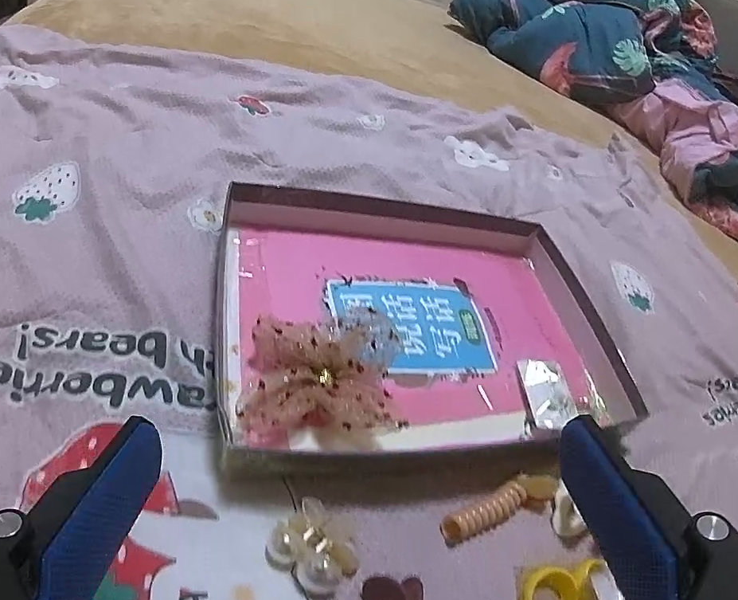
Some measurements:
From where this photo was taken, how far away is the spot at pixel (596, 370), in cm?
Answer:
38.2 cm
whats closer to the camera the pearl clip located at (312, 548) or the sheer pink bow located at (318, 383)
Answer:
The pearl clip
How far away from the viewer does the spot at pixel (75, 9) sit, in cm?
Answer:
70.6 cm
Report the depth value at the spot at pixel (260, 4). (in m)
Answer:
0.961 m
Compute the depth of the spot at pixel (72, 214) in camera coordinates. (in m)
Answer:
0.326 m
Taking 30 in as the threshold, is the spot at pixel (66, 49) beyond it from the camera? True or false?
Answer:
False
